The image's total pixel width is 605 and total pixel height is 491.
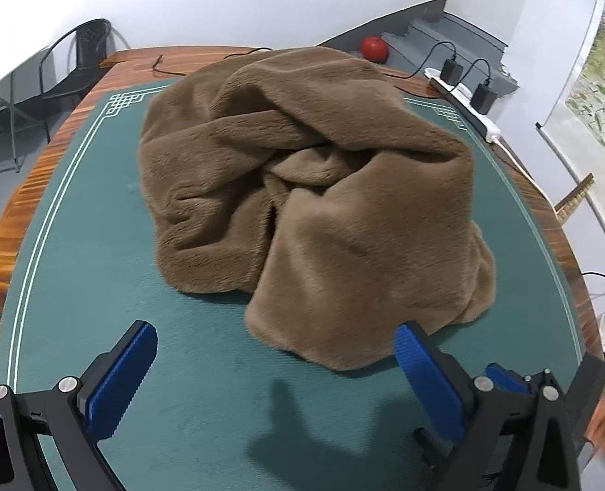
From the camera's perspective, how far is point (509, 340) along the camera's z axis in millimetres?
245

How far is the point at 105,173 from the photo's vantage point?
0.939 ft

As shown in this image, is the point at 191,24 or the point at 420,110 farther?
the point at 191,24

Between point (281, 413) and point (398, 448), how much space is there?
10.4cm

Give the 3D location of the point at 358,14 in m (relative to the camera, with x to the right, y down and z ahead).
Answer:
(0.432, -1.587, 1.448)

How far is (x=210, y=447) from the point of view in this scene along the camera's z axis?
16.0cm

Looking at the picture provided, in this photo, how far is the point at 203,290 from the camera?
213 millimetres

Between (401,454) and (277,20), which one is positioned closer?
(401,454)

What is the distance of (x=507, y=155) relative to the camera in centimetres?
49.8

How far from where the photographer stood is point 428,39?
1.416 metres

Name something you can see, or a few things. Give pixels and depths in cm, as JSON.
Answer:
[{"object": "brown fleece garment", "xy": [307, 184], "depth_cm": 18.6}, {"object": "white power strip", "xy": [465, 104], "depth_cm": 54.0}]

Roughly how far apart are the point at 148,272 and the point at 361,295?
185mm

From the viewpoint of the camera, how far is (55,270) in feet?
0.681

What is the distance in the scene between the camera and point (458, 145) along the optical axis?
14.2cm

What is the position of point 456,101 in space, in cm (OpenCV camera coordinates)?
(39.1, -35.2, 56.5)

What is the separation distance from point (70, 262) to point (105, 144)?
0.647ft

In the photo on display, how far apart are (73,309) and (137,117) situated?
0.313 metres

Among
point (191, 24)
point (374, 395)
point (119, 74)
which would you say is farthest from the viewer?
point (191, 24)
